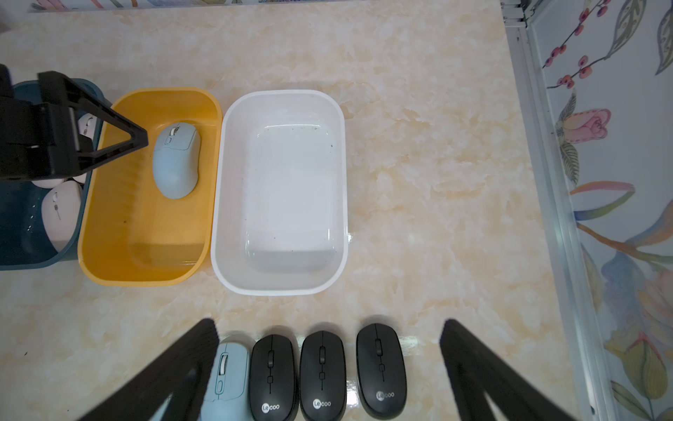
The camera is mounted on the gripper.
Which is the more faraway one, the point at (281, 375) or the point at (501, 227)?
the point at (501, 227)
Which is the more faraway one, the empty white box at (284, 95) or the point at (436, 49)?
the point at (436, 49)
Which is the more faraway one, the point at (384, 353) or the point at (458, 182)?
the point at (458, 182)
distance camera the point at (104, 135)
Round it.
approx. 0.31 m
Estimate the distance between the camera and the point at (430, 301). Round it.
approx. 0.32 m
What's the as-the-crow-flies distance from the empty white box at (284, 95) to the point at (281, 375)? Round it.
approx. 0.33 m
